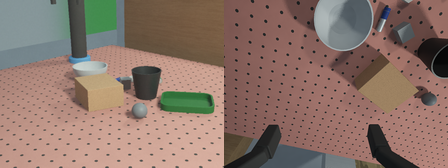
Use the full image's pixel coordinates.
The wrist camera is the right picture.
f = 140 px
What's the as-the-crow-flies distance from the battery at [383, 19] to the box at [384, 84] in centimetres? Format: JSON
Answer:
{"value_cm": 14.9}
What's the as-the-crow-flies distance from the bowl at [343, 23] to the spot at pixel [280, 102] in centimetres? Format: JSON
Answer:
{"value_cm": 30.2}
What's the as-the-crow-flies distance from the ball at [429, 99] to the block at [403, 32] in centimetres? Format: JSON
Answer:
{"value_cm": 21.9}
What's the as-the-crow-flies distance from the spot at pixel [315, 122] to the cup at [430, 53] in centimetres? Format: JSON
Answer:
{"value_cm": 39.0}
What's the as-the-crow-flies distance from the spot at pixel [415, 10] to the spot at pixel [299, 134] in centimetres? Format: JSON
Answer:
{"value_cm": 51.2}
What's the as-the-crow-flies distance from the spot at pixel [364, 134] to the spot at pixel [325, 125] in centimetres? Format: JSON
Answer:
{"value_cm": 15.0}
